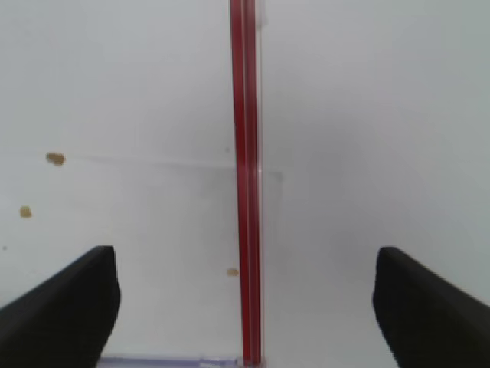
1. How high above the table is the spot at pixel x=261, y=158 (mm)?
0
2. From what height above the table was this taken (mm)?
167
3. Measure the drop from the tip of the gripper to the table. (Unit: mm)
65
